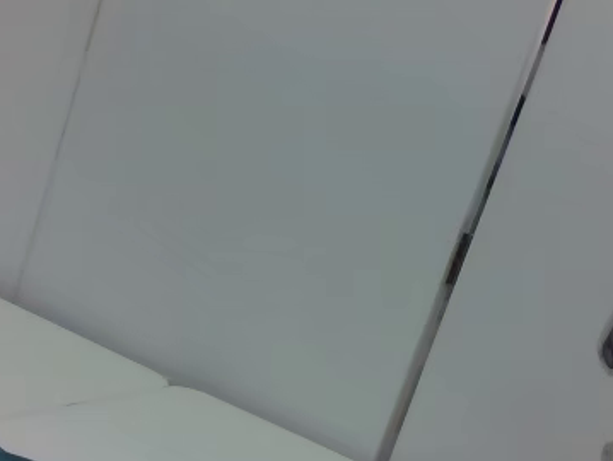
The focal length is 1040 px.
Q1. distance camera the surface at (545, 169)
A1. 30.7 inches

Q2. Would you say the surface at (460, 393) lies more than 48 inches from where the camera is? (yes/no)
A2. no

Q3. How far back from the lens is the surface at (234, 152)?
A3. 33.9 inches

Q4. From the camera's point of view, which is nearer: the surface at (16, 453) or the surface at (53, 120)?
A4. the surface at (16, 453)

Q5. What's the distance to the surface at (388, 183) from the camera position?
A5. 32.1 inches

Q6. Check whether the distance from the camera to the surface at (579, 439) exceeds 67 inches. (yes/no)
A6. no

